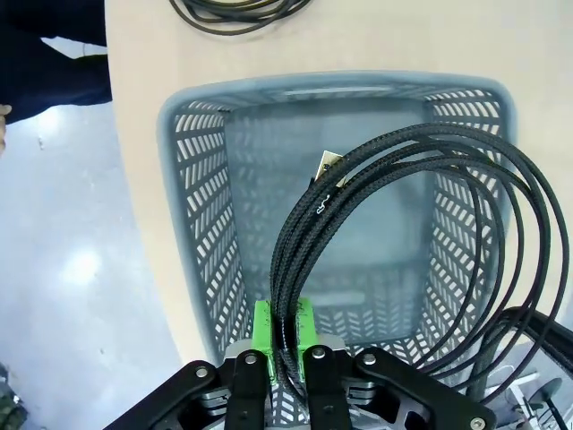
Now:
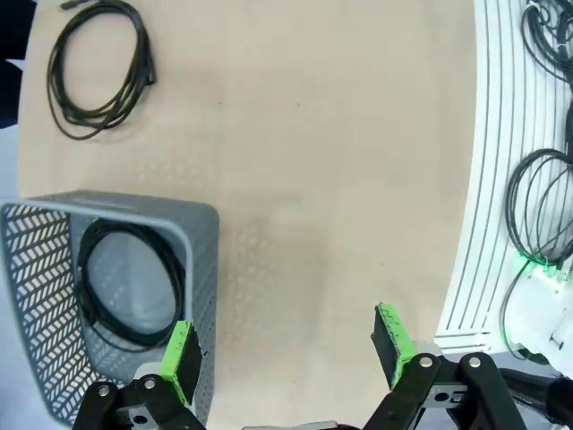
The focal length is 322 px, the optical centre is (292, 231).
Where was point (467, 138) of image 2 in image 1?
out of view
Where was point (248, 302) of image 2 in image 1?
hidden
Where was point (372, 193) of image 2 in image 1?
[549, 83]
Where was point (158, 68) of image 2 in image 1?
out of view
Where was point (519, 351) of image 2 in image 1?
out of view
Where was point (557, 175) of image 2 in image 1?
out of view
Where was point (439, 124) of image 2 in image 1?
out of view
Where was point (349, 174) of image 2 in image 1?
[532, 64]
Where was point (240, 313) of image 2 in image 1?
hidden
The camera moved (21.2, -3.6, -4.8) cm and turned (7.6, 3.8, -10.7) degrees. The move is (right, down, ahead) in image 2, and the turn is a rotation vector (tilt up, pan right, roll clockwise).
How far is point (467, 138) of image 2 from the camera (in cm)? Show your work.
Same point in image 1: out of view, so can't triangulate
Depth ≈ 32.6 cm
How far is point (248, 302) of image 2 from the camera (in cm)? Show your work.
Same point in image 1: hidden, so can't triangulate
Depth ≈ 37.3 cm
